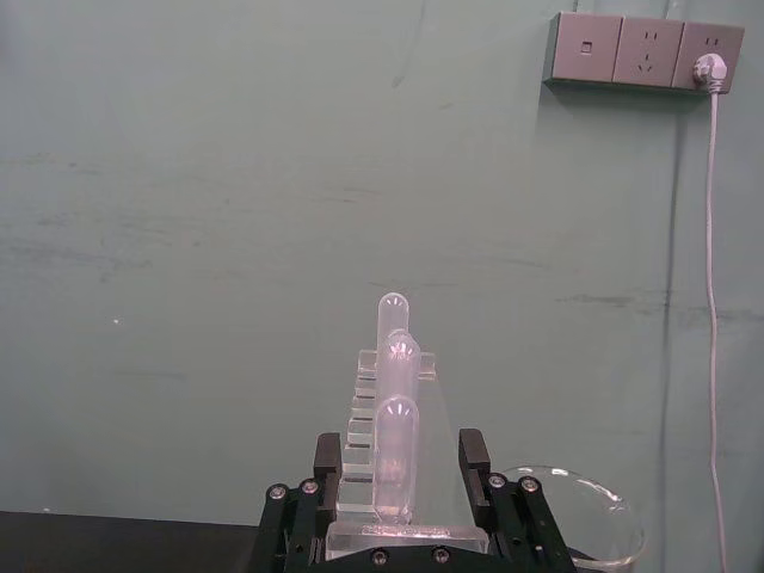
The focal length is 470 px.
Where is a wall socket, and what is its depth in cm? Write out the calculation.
Pixel: (638, 53)
Endpoints: (618, 47), (677, 56)
Span in pixels = √((677 - 618)² + (56 - 47)²) = 60 px
Physical span ≈ 8.3 cm
Depth = focal length × physical span / span in pixels = 470 × 8.3 / 60 = 65.0 cm
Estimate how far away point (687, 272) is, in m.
0.722
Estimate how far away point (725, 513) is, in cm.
81.9
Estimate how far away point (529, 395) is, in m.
0.767
